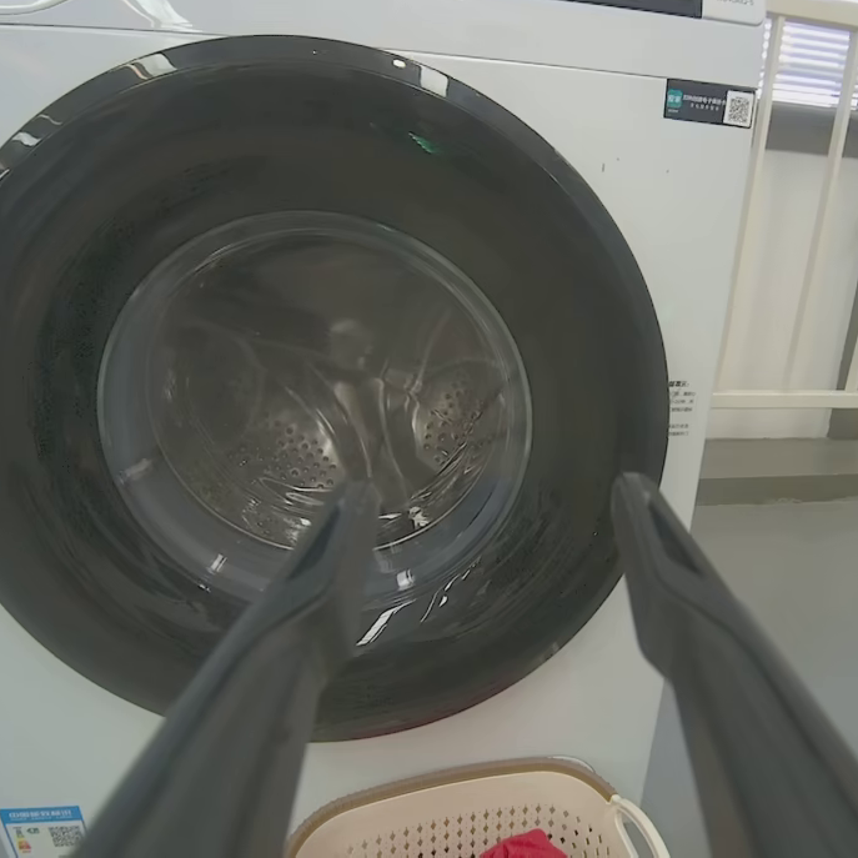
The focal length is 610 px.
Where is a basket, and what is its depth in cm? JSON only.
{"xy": [440, 816], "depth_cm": 51.4}
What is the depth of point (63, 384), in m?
0.37
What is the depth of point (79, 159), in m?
0.32
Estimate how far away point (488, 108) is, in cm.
35.5
